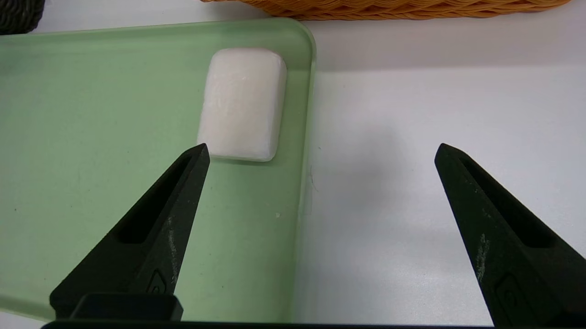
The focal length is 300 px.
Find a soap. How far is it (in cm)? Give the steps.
Position in the image: (242, 104)
Edges: (234, 160), (250, 48)
Apparent size = sqrt((250 - 234)**2 + (160 - 48)**2) = 113 px
True size ~ 8.6 cm
Depth = focal length * true size / apparent size = 300 * 8.6 / 113 = 22.8 cm
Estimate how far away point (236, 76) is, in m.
0.224
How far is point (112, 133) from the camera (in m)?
0.281
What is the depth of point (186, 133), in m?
0.264
